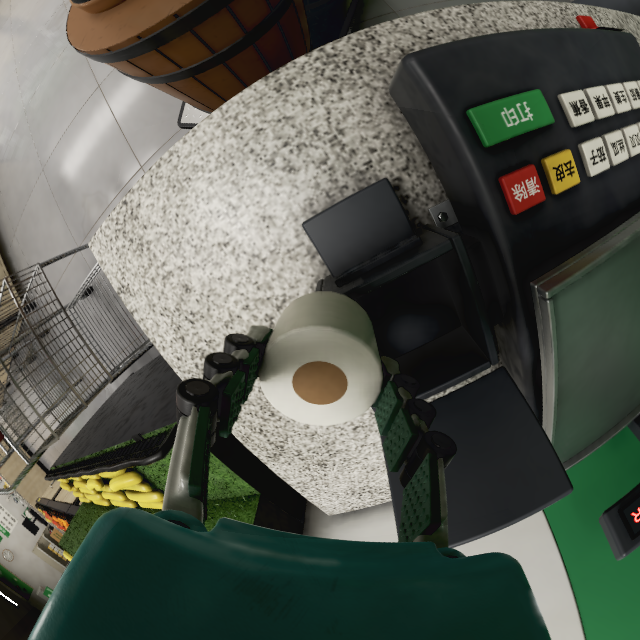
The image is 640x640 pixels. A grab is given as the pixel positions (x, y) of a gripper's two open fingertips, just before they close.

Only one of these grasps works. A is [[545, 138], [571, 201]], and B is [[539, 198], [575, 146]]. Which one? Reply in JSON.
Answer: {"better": "A", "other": "blocked"}

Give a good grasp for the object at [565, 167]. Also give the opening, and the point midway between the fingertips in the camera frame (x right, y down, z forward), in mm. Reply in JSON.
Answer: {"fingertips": [[547, 138], [567, 202]], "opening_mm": 52, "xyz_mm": [178, -111, 131]}

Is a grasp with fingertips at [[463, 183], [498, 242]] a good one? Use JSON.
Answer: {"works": false, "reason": "misses"}

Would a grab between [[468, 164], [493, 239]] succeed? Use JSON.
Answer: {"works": false, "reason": "misses"}

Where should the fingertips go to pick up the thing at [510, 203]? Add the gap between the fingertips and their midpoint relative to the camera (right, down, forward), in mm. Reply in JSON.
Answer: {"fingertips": [[513, 158], [526, 218]], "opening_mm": 44, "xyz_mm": [140, -92, 143]}

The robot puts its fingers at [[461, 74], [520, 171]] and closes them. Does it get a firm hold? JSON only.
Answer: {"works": false, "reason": "blocked"}

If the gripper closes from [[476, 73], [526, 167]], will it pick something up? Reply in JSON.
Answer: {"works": false, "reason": "blocked"}

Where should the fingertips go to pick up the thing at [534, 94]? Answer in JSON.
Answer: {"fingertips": [[495, 85], [527, 149]]}

